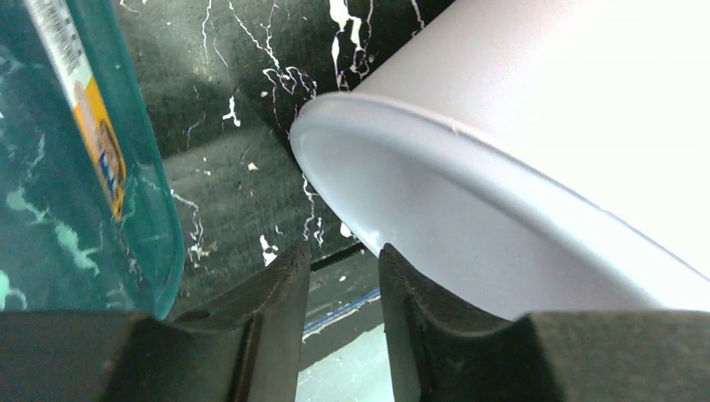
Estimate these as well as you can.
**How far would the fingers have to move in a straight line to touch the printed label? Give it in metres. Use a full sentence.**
The distance from the fingertips to the printed label is 0.119 m.

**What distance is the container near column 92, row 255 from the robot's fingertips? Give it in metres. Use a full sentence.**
The Euclidean distance from the gripper fingertips to the container near column 92, row 255 is 0.136 m.

